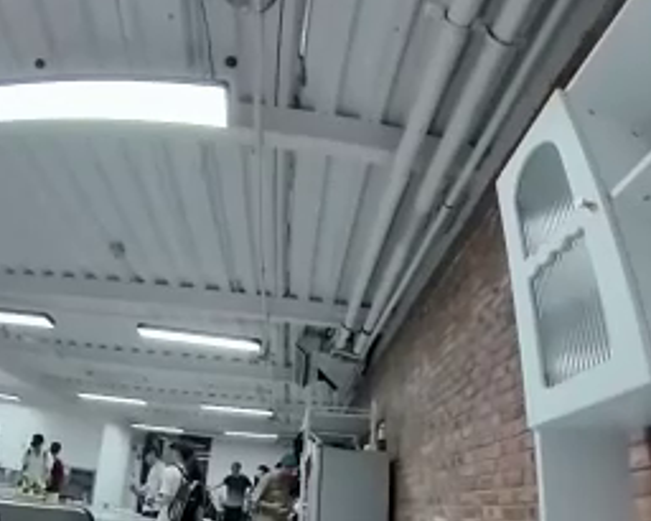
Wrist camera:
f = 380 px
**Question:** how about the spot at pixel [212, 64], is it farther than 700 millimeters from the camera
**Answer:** yes

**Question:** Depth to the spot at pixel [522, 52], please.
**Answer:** 126.4 centimeters.

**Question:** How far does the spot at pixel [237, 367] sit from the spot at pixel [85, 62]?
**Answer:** Roughly 324.6 centimeters.

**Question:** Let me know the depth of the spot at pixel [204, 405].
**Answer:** 401.9 centimeters, roughly.

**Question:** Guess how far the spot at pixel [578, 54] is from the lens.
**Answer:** It's 116.0 centimeters away.

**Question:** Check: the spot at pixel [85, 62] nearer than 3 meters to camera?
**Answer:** yes

